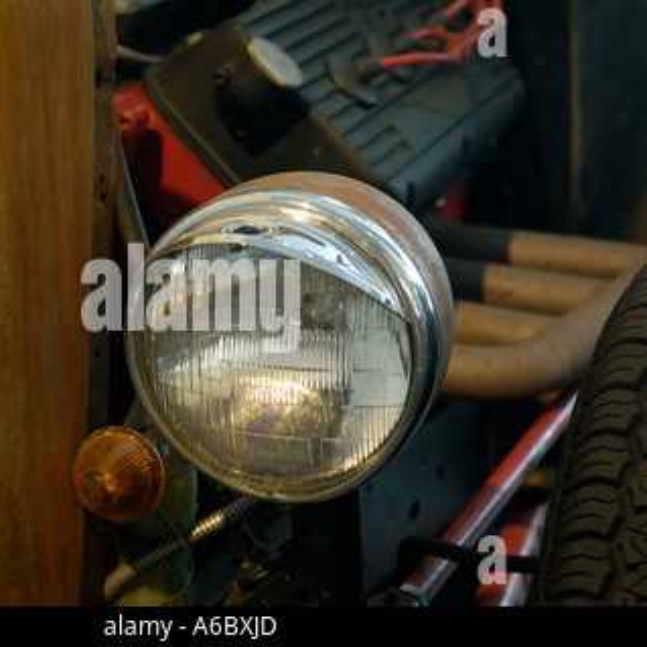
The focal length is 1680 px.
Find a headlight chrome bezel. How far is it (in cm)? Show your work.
Pixel: (345, 254)
Edge pixels: (268, 177), (402, 445)
Size in pixels = √((402 − 268)² + (445 − 177)²) = 300 px
Real size ≈ 17.1 cm
Depth = focal length × real size / size in pixels = 1680 × 17.1 / 300 = 95.8 cm
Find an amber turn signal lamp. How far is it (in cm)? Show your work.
Pixel: (118, 475)
Edge pixels: (94, 433), (145, 516)
Size in pixels = √((145 − 94)² + (516 − 433)²) = 97 px
Real size ≈ 6.0 cm
Depth = focal length × real size / size in pixels = 1680 × 6.0 / 97 = 103.9 cm
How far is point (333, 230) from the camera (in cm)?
95.9
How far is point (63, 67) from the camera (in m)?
1.036
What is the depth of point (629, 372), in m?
1.039
